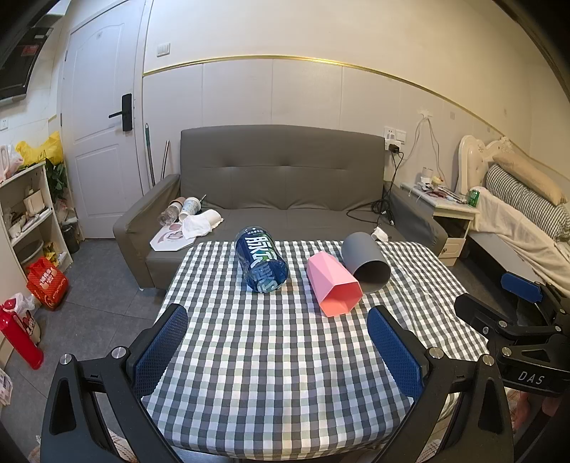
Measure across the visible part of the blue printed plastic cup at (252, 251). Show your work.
Actual span ~ 11.6 cm
Opposite edges: (241, 231), (274, 290)
Span in pixels = sqrt((274 - 241)**2 + (290 - 231)**2) = 68 px
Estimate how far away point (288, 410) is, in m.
0.184
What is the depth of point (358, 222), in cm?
105.4
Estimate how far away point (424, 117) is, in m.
1.026
